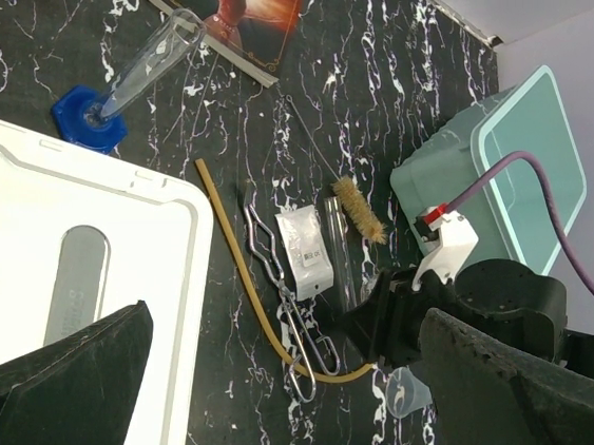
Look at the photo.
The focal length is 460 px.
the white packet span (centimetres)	9.7
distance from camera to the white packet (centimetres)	50.1
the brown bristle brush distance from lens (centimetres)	54.1
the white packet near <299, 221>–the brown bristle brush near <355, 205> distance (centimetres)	8.1
